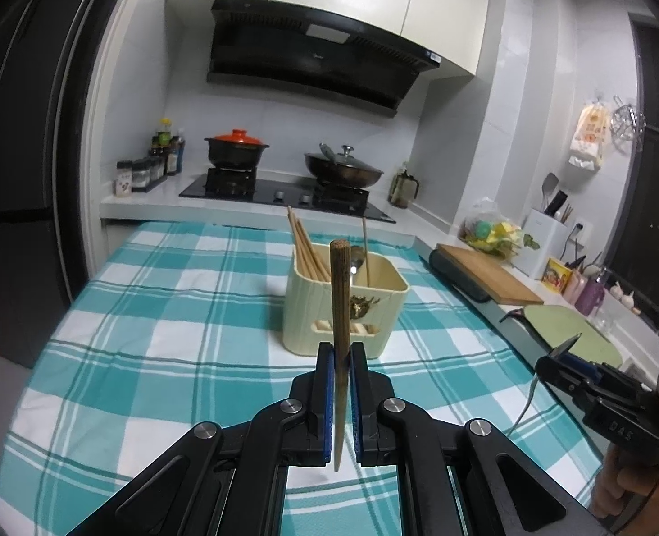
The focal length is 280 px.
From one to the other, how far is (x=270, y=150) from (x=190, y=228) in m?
0.69

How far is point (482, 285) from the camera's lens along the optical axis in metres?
0.60

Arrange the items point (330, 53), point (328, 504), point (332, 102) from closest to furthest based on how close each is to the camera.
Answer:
point (328, 504) → point (330, 53) → point (332, 102)

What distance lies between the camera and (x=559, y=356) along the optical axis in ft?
0.51

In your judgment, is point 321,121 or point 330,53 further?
point 321,121

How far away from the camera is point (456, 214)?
101.4cm

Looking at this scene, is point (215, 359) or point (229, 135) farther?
point (229, 135)

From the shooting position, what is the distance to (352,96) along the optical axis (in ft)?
3.52

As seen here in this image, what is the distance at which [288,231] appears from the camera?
794mm

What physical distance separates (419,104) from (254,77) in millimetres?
838

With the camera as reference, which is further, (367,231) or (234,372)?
(367,231)

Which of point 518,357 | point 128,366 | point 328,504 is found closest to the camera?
point 328,504

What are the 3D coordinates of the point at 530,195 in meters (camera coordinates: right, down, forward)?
(0.784, -0.294, 0.858)

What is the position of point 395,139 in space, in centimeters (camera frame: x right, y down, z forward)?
(33.3, -66.7, 129.8)

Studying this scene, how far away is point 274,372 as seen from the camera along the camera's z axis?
34.2cm

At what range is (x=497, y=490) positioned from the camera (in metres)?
0.03

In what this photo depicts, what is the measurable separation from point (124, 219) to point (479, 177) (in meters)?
1.25

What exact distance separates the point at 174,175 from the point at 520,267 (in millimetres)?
1457

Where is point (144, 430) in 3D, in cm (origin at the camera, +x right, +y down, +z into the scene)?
(-19.9, 16.8, 20.9)

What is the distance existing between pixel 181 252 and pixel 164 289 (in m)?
0.15

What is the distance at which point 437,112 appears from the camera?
1127 mm

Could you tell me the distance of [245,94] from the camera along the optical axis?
1.04m

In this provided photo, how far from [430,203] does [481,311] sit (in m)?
0.72
